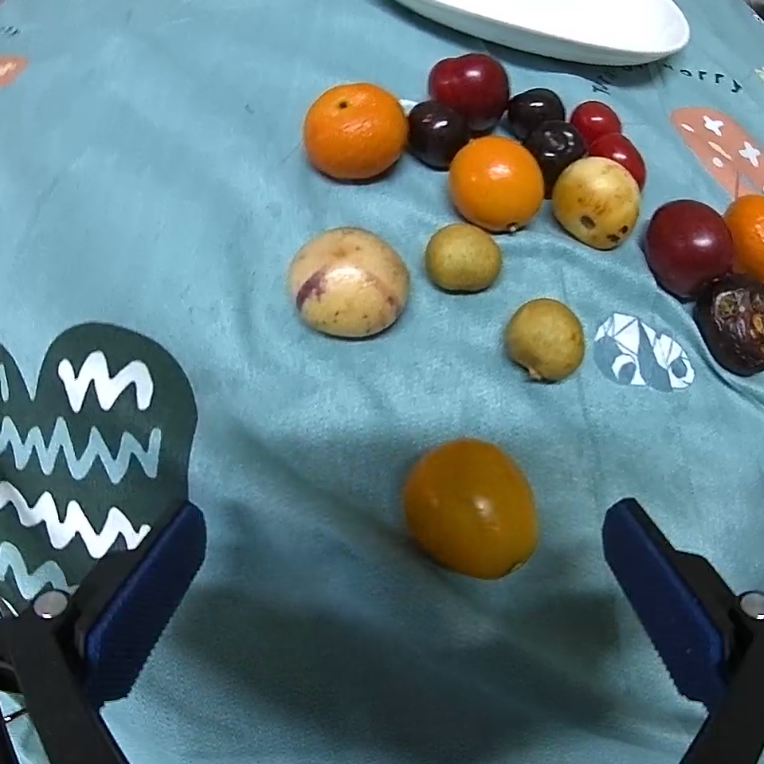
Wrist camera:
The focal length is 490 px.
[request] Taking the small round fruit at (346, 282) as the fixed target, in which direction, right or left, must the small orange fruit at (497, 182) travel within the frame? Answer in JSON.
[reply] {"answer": "left"}
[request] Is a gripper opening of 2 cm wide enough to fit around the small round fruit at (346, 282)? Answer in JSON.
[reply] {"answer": false}
